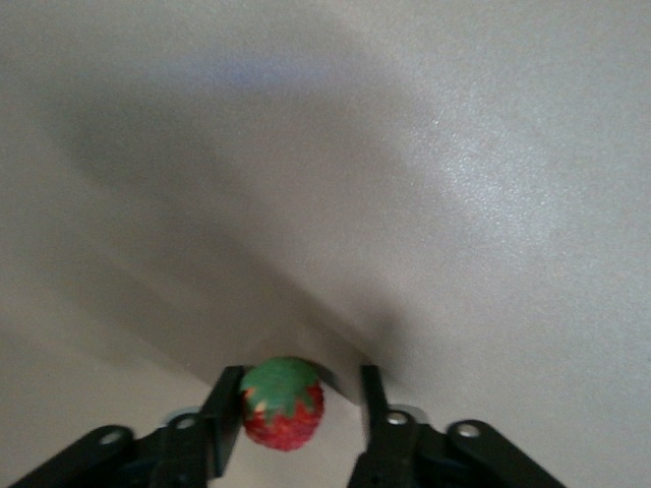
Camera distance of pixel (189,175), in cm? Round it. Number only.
13

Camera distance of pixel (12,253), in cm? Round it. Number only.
15

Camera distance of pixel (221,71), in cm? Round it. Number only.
12

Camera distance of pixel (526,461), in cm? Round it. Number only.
10

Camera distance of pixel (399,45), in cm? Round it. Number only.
12

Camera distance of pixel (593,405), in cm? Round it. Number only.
15

